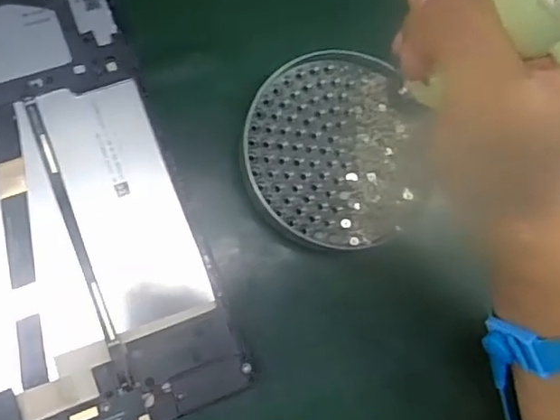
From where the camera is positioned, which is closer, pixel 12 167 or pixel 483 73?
pixel 483 73

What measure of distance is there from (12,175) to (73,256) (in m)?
0.053

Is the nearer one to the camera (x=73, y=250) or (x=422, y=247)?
(x=73, y=250)

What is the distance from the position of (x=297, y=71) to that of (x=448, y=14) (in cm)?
15.2

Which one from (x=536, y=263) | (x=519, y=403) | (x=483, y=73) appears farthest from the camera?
(x=519, y=403)

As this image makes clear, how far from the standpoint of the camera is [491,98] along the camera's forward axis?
0.203 meters

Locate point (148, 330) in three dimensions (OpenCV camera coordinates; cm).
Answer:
(-6.7, 6.1, 29.4)

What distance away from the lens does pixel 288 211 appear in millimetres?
338

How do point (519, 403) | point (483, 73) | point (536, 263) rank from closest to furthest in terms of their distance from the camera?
point (483, 73) → point (536, 263) → point (519, 403)

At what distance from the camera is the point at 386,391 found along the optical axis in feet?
1.158

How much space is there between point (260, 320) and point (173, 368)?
63 millimetres

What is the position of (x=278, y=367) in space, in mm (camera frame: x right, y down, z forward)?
(-2, 90, 339)

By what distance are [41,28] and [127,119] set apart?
68 millimetres

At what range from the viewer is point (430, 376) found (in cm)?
35.5

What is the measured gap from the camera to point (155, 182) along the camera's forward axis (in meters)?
0.308

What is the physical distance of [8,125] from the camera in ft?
0.963

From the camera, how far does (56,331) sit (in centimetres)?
28.4

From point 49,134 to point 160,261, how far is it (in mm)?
89

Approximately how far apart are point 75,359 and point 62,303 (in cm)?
2.9

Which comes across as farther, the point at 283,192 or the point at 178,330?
the point at 283,192

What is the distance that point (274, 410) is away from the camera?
0.337m

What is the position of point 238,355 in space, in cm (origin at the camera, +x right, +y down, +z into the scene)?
(-2.2, 7.5, 30.3)

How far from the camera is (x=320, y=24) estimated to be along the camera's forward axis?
0.363 m
